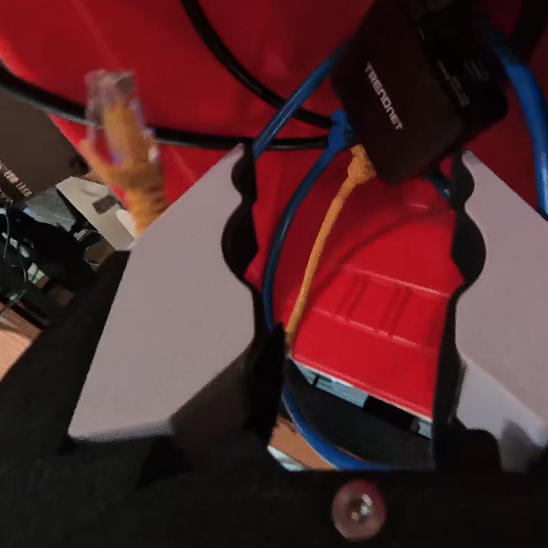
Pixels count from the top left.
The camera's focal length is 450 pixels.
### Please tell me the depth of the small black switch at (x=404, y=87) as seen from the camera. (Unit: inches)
4.9 inches

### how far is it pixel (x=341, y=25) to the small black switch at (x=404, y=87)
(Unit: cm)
7.0 centimeters

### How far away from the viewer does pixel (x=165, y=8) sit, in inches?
6.1 inches

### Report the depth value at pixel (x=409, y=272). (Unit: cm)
22.2 centimeters

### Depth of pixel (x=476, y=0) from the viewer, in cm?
10.5 centimeters

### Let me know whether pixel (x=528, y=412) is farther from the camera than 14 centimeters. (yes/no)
No

